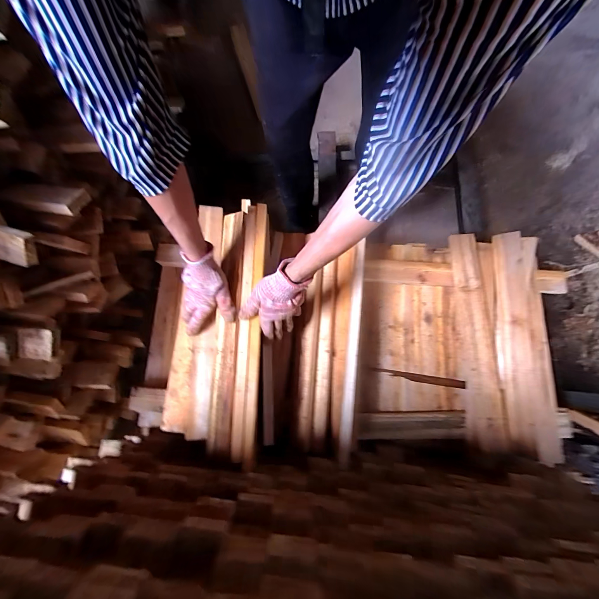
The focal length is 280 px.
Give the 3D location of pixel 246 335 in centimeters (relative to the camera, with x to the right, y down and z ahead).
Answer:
(-9.9, 6.8, 51.8)

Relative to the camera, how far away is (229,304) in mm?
528

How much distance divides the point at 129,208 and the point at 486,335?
901mm

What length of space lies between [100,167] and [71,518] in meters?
0.71

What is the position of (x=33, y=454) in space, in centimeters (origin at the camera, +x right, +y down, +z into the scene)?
(-51.8, 30.2, 53.5)

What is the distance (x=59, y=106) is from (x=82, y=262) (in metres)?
0.28

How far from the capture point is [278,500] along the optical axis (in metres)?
0.40

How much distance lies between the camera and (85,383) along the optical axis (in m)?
0.60

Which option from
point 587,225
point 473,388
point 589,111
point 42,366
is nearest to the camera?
point 42,366

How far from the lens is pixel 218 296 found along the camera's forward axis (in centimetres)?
51.5

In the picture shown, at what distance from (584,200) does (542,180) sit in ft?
0.53

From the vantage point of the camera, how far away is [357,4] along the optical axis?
1.237ft

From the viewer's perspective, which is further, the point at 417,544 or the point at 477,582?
the point at 417,544

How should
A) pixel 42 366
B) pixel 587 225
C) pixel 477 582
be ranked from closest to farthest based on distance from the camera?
pixel 477 582 < pixel 42 366 < pixel 587 225

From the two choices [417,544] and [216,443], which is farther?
[216,443]

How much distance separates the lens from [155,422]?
70.0cm

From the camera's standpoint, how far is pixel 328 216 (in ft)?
1.22

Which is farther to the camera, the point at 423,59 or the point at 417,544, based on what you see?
the point at 417,544

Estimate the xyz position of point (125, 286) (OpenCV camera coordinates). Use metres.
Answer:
(-0.456, -0.034, 0.721)

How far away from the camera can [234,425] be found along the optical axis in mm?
493

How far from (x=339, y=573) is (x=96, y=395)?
0.68 metres

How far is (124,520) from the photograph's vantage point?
0.32 metres

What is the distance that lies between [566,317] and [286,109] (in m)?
1.10
